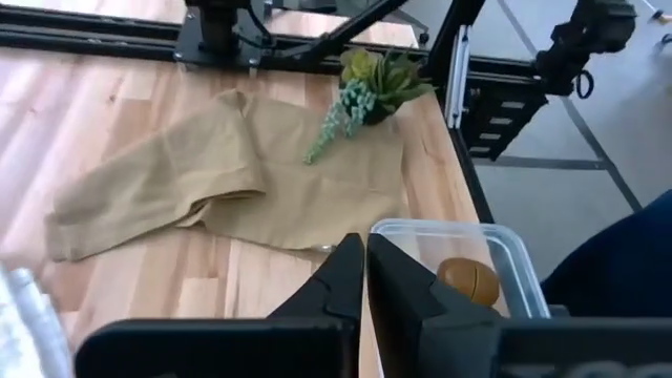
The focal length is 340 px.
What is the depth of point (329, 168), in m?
0.466
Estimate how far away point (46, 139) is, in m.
0.422
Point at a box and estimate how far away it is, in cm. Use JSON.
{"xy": [427, 232], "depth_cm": 36.9}
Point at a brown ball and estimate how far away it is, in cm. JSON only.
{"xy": [465, 273], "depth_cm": 35.9}
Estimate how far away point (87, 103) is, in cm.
46.6
